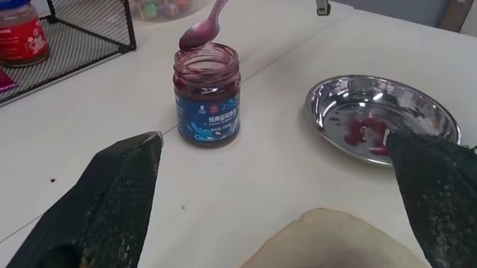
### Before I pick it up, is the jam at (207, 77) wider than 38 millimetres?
Yes.

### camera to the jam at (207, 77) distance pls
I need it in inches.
Approx. 10.1 inches.

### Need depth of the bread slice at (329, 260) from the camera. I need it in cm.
Approx. 19.9 centimetres.

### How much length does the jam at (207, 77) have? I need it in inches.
Approx. 3.5 inches.

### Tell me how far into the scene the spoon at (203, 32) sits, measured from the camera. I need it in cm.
Approx. 26.9 centimetres.

